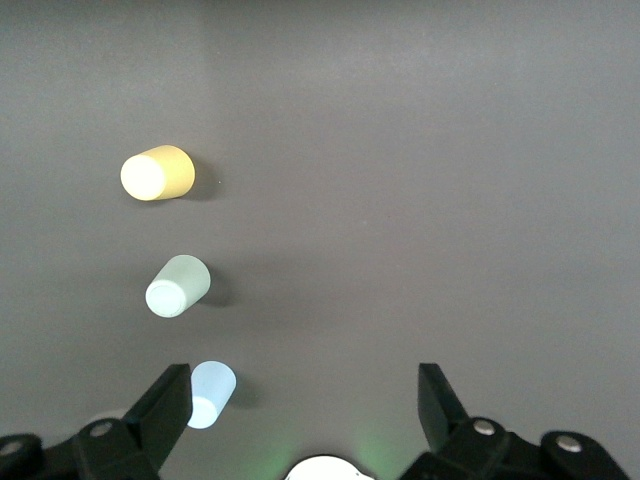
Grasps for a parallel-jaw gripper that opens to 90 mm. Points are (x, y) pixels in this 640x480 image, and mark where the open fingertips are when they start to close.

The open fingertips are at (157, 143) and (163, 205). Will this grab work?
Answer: Yes

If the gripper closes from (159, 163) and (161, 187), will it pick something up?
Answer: No

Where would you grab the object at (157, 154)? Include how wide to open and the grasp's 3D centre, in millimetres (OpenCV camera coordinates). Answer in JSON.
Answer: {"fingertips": [[146, 143], [167, 205]], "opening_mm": 84, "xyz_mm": [-220, -88, 512]}

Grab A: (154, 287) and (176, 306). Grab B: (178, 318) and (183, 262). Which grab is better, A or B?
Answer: B

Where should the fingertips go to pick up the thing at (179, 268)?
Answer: [[153, 269], [199, 308]]

